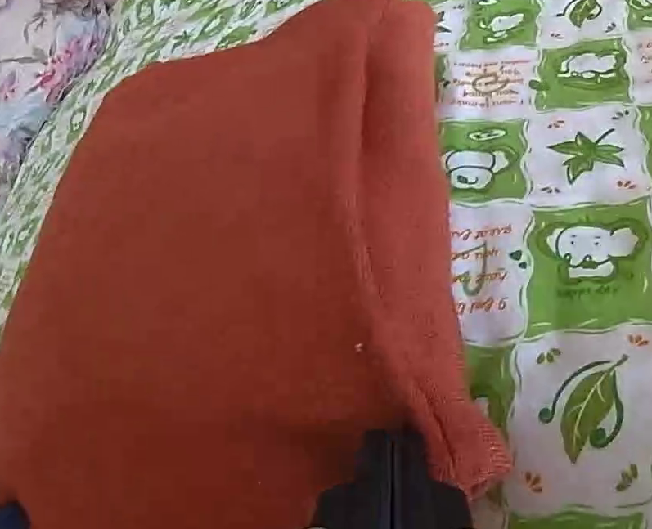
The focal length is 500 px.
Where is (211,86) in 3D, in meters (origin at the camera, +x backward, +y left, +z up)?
(-0.242, 0.060, 0.091)

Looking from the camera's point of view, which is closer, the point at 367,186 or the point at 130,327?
the point at 367,186

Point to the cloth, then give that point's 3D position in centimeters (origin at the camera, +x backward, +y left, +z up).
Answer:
[236,283], at (-15.7, 2.8, -0.6)

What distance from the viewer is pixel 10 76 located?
0.545 metres

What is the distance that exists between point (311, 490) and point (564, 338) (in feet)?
0.257

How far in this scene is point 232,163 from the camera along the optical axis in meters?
0.188

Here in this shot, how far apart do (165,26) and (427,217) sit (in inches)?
17.12

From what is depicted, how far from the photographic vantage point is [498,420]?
4.80 inches

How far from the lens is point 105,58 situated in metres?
0.520

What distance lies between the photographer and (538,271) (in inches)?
5.51

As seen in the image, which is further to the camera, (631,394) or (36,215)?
(36,215)

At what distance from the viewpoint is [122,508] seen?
14.7cm

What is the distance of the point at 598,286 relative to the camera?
12.6cm

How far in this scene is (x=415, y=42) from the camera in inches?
7.14

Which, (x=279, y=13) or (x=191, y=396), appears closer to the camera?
(x=191, y=396)

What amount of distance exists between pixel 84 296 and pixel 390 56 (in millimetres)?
157

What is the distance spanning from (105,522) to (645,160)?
0.224 m

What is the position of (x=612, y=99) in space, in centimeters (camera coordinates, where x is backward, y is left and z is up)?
(-16.3, -10.7, 6.7)
